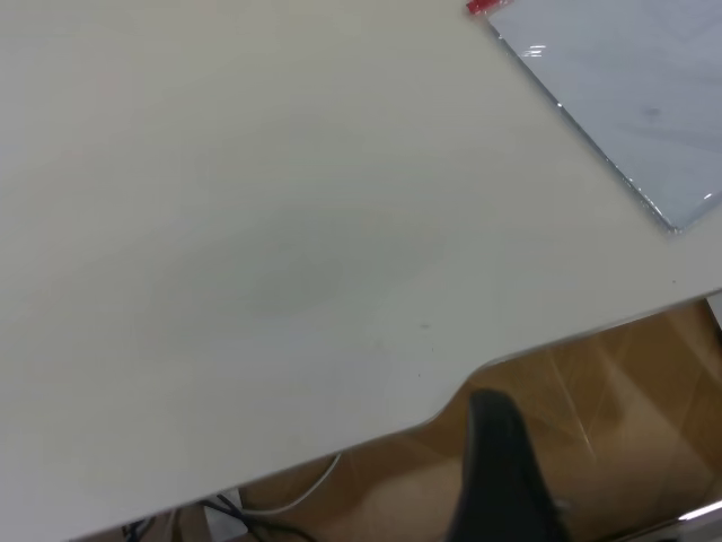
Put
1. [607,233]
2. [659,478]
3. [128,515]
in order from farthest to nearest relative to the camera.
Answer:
[659,478]
[607,233]
[128,515]

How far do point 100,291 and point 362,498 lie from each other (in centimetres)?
74.0

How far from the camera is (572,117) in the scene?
52.0 cm

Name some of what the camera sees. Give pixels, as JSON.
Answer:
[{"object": "white cable", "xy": [314, 488]}]

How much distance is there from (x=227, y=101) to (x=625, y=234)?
12.02 inches

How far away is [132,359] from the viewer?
1.486ft

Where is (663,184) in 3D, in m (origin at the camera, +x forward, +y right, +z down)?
(0.504, 0.213, -0.069)

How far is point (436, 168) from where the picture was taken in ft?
1.654

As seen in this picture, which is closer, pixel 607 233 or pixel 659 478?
pixel 607 233

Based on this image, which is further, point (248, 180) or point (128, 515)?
point (248, 180)

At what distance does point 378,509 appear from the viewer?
1101mm

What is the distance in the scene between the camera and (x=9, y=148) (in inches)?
19.72

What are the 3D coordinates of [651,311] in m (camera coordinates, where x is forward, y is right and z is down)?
(0.474, 0.193, 0.022)

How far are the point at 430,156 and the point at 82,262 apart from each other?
25.4 centimetres

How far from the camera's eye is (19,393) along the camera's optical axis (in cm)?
44.4

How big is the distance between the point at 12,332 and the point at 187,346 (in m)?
0.114

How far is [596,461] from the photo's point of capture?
1165mm

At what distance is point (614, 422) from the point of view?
118.4 centimetres
